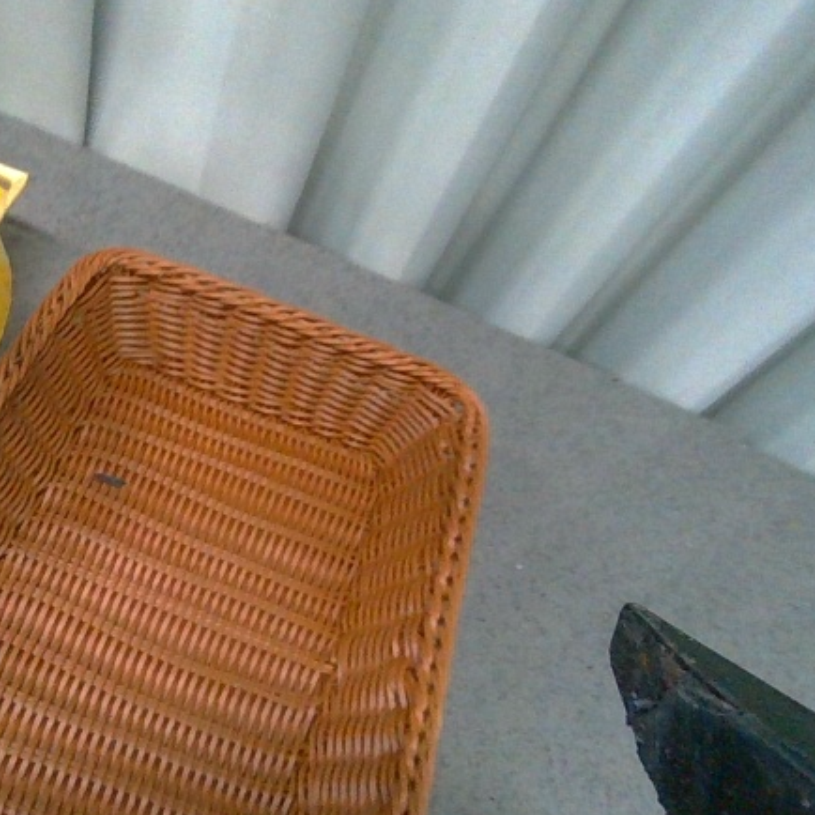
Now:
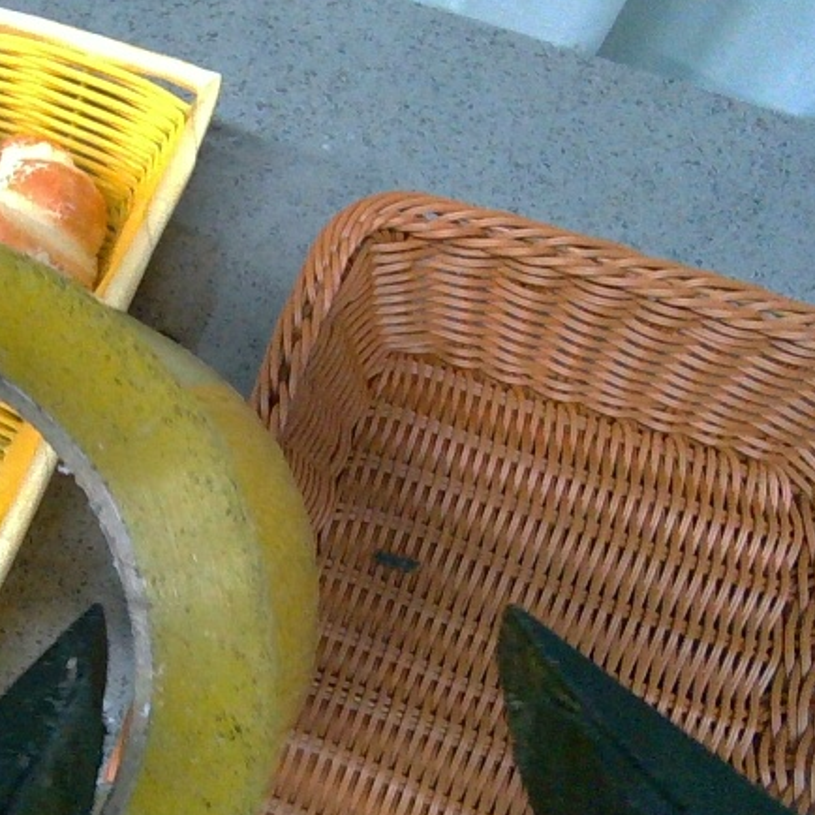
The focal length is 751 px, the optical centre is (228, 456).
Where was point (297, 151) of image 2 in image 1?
[80, 248]
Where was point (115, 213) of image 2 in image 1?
out of view
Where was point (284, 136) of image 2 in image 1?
[72, 239]
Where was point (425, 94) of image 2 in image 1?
[170, 232]
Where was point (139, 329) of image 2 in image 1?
moved
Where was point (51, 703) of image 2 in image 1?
on the gripper
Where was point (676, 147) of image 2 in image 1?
[323, 284]
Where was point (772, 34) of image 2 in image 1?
[373, 231]
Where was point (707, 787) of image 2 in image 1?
on the gripper
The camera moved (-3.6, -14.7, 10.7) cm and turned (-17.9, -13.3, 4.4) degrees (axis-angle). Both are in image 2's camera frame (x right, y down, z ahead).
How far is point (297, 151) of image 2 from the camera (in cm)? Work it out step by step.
In image 1: (80, 248)
Lens distortion: small
Corrected for the turn = (80, 248) rotated by (17.9, 13.3, -4.4) degrees = (222, -23)
Shift in y = -23 − 151 = -174 px
Pixels from centre = -23 − 456 = -479 px
Depth = (focal length × move down − pixels from centre × move ahead) / shift = (751 × (-14.7) − (-479) × 10.7) / (-174) = (-11039.7 − (-5125.3)) / (-174) = -5914.4 / (-174) = 34.0 cm
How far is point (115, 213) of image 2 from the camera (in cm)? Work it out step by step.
In image 1: out of view, so can't triangulate
Depth ≈ 29.9 cm
